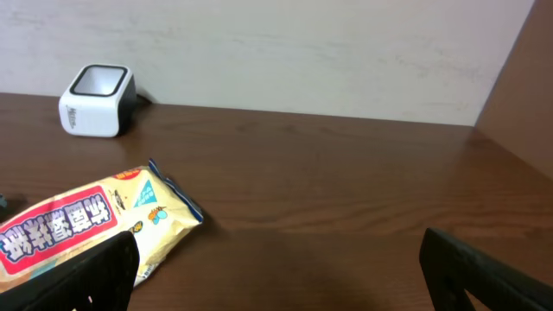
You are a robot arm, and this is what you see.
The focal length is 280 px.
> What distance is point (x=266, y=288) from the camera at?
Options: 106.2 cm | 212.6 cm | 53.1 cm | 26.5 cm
26.5 cm
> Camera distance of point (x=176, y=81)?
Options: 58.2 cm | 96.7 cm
58.2 cm
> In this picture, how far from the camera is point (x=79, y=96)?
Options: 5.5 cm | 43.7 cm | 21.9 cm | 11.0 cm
43.7 cm
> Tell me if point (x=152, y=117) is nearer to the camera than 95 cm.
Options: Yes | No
Yes
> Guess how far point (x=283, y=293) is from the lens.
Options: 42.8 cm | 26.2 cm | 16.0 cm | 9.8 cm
26.2 cm
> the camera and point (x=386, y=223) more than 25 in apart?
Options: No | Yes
No
